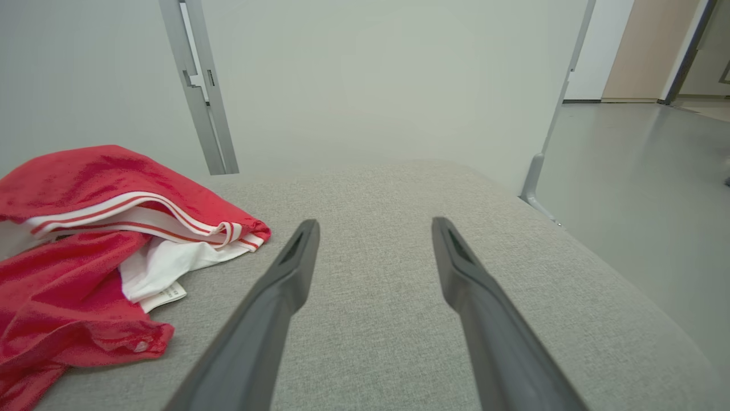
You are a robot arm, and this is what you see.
### Please compare the garment at (85, 239) and the spot at (407, 125) and say which is nearer to the camera.
(A) the garment at (85, 239) (B) the spot at (407, 125)
(A) the garment at (85, 239)

### Please compare the spot at (451, 393) and the spot at (213, 116) and say which is nearer to the camera.
(A) the spot at (451, 393) (B) the spot at (213, 116)
(A) the spot at (451, 393)

### Please compare the spot at (238, 204) and the spot at (399, 27) and say which is nearer to the camera.
(A) the spot at (238, 204) (B) the spot at (399, 27)
(A) the spot at (238, 204)

### In this photo, does the spot at (191, 36) lie less than 30 cm from the point the shot was taken from?
(A) Yes (B) No
(B) No

### What is the distance between the camera and the spot at (115, 138)?
(A) 66.3 cm (B) 128.2 cm
(A) 66.3 cm

### Roughly how far is the garment at (85, 239) from the spot at (399, 27) in the actual scene?
(A) 36.8 cm (B) 71.2 cm
(B) 71.2 cm

### Give the 3D distance separating the spot at (451, 393) and the spot at (213, 116).
(A) 118.6 cm (B) 74.9 cm
(B) 74.9 cm

